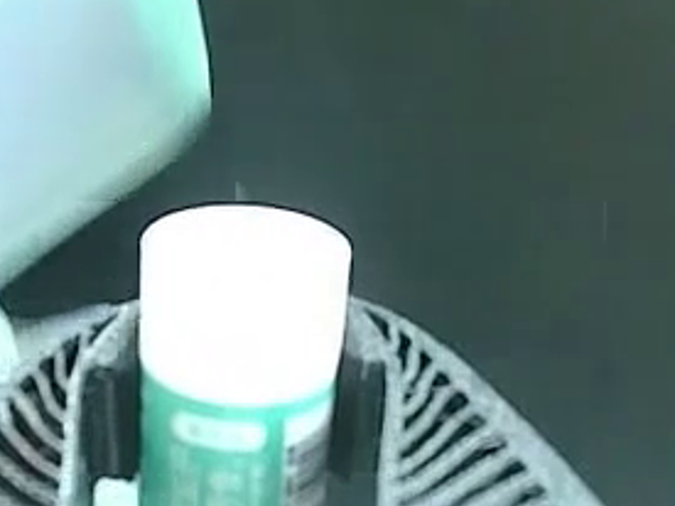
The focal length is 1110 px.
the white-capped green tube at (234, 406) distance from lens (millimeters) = 121
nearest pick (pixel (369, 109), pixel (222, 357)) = pixel (222, 357)
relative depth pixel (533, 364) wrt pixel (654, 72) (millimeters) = -59
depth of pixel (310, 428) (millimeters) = 126
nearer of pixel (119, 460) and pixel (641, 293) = pixel (119, 460)
